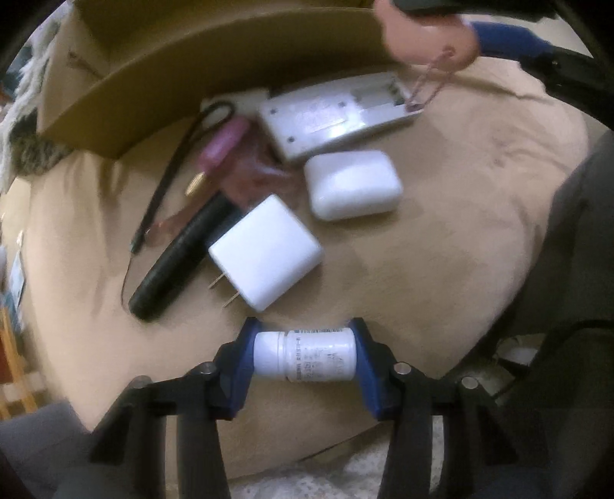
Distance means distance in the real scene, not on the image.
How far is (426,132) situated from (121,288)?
209 millimetres

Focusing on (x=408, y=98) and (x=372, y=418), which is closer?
(x=372, y=418)

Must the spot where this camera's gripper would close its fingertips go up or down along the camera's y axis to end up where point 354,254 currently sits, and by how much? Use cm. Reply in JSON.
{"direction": "up", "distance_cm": 3.8}

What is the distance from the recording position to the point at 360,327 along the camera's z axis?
3.86 inches

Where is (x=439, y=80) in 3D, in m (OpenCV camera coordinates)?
(0.113, -0.152, 0.132)

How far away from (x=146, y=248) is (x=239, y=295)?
0.198ft

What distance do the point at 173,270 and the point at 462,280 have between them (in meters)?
0.151

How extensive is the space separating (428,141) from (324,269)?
106 millimetres

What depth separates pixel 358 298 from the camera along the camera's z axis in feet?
0.351

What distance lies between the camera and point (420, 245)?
0.365ft

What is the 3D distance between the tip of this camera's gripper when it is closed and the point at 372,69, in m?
0.192

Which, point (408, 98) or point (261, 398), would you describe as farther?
point (408, 98)

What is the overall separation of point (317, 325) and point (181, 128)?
14.3 centimetres

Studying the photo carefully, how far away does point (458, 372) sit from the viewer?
102mm

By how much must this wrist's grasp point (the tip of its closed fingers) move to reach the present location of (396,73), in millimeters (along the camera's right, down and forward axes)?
(71, -180, 0)

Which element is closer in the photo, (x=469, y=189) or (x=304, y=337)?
(x=304, y=337)

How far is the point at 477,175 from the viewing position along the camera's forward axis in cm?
11.9

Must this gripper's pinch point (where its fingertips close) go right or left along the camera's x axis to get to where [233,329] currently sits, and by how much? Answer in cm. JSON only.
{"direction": "left", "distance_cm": 3.3}

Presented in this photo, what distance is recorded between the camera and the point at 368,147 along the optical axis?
119 mm

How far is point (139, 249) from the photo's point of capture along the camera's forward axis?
108 mm

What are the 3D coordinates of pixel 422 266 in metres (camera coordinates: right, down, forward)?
(0.059, 0.003, 0.110)

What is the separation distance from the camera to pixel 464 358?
0.339ft

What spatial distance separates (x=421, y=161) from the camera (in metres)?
0.119

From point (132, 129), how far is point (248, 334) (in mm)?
166

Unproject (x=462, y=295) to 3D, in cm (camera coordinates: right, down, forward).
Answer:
(8.6, 1.9, 10.8)
